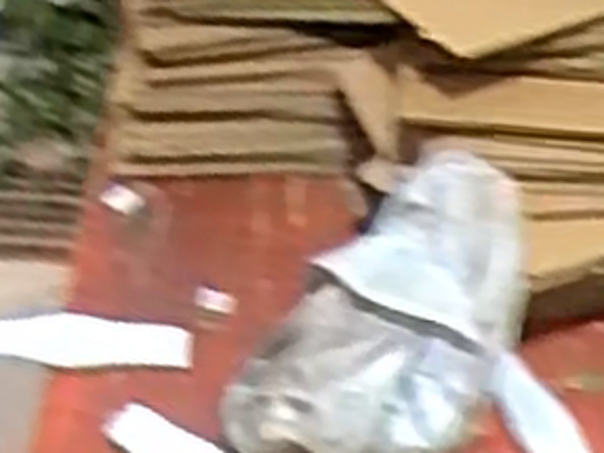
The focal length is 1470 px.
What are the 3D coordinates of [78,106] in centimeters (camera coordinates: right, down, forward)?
(-30.3, -16.4, 201.7)

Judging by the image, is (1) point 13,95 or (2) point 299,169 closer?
(2) point 299,169

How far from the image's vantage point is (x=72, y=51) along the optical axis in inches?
81.07

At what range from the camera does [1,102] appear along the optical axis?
200.7 centimetres

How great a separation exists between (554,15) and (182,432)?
265mm

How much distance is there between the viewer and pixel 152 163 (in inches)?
32.06

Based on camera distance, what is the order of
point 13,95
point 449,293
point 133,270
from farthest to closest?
1. point 13,95
2. point 133,270
3. point 449,293

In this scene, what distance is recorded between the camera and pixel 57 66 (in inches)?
81.00

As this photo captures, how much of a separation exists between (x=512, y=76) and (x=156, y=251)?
8.13 inches

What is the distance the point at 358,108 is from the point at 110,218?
0.475ft

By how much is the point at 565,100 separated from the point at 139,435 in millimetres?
257

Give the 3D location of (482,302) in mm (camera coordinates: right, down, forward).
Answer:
(80, 34, 652)

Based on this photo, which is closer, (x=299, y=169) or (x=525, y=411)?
(x=525, y=411)

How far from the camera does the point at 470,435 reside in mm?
681

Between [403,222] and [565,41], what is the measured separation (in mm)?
123

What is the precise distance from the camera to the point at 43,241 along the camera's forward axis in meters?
1.819

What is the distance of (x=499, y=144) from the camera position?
0.694m

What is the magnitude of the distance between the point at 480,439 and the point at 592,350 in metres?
0.088

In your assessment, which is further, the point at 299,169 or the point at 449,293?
the point at 299,169

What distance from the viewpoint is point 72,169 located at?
1922 millimetres

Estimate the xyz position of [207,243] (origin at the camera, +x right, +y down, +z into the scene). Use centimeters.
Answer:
(-5.0, 0.9, 78.0)

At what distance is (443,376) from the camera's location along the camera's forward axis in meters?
0.640

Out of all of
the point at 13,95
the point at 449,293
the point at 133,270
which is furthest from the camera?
the point at 13,95
